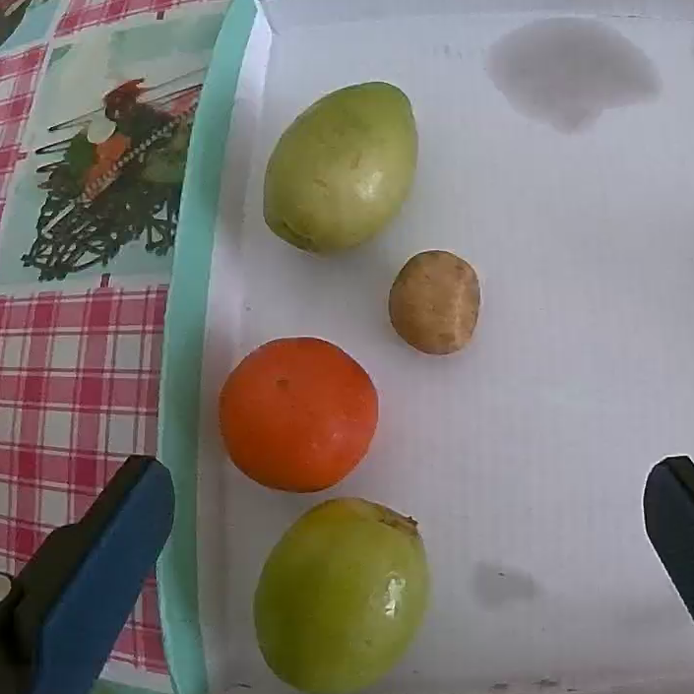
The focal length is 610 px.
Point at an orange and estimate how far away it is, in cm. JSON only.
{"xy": [300, 407], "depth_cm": 13.7}
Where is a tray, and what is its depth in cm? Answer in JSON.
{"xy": [640, 131], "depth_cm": 18.3}
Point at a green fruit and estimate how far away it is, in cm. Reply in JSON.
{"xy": [345, 584], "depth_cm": 11.8}
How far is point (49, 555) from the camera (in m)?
0.072
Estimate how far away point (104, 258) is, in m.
0.193
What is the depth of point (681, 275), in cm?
16.7
